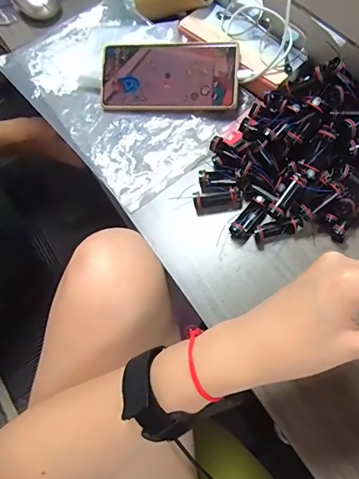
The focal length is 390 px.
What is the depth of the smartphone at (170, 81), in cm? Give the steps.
Edges: (102, 76), (237, 77)
Real size parallel to the image plane ≈ 15.7 cm
Apparent size = √((237 - 102)² + (77 - 76)²) = 135 px
Distance = focal length × real size / apparent size = 390 × 15.7 / 135 = 45.4 cm
